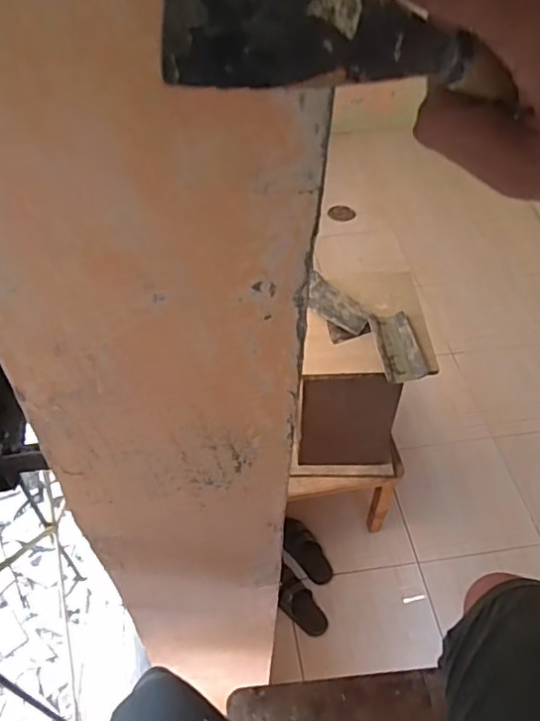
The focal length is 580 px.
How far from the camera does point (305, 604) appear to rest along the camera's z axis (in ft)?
5.205

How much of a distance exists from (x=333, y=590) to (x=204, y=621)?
3.199 feet

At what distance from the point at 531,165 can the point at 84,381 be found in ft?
0.877

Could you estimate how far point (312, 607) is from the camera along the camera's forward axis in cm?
158.6

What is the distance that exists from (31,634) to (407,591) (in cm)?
112.9

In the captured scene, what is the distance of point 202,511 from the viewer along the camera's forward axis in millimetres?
514

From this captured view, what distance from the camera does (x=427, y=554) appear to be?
1711mm

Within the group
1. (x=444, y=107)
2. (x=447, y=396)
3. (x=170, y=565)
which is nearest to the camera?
(x=444, y=107)

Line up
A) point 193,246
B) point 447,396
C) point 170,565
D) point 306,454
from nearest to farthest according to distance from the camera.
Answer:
point 193,246, point 170,565, point 306,454, point 447,396

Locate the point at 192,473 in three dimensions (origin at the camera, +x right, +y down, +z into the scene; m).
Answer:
(-0.063, 0.090, 0.461)

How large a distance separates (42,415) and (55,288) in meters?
0.105

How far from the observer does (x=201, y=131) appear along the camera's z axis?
10.23 inches

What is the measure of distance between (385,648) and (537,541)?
582mm

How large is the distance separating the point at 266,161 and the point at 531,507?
1866 mm

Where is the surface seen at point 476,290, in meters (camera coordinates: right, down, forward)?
(0.866, -0.290, 2.478)

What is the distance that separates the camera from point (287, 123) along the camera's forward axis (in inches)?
10.43

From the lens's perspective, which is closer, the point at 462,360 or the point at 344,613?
the point at 344,613

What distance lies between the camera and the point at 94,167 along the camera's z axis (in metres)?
0.262

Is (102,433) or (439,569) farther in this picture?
(439,569)

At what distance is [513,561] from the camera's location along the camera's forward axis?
172.3cm

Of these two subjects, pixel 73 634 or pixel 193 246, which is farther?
pixel 73 634

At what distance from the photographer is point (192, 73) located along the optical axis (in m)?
0.177

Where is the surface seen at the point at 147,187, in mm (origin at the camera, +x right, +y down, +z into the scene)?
(-57, -80, 273)
